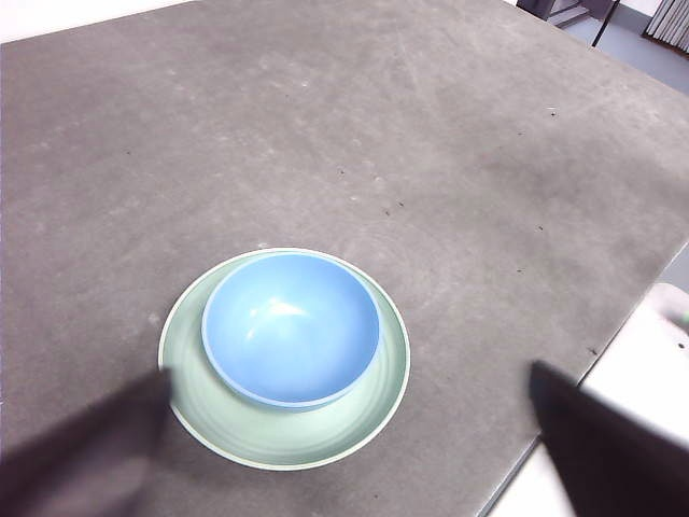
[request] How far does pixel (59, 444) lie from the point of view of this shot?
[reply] 3.3 inches.
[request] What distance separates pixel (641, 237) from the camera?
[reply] 23.2 inches.
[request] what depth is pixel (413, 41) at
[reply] 32.4 inches.
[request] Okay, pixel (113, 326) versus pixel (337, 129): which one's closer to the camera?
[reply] Pixel (113, 326).
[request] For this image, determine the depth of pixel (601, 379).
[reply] 17.7 inches.
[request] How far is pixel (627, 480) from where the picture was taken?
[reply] 3.3 inches.
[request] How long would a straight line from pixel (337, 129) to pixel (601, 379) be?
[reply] 16.3 inches.
